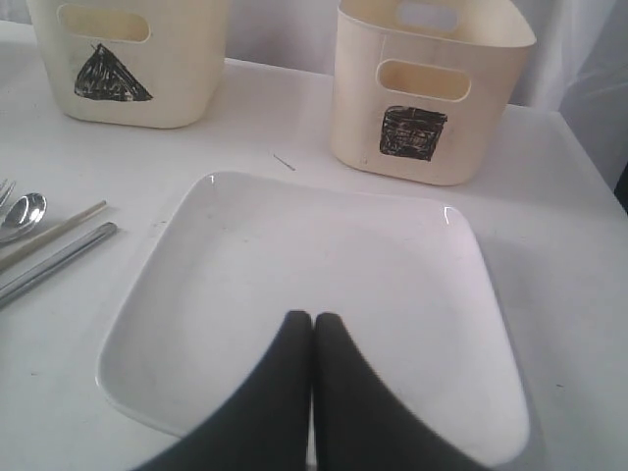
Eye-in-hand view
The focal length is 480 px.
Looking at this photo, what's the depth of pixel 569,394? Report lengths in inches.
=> about 12.2 in
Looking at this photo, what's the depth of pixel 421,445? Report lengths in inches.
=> about 2.6 in
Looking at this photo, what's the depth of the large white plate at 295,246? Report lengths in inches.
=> about 16.0 in
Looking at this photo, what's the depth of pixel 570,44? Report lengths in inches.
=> about 26.8 in
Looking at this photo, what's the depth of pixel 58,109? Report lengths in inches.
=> about 22.7 in
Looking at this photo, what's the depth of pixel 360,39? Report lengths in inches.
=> about 16.2 in
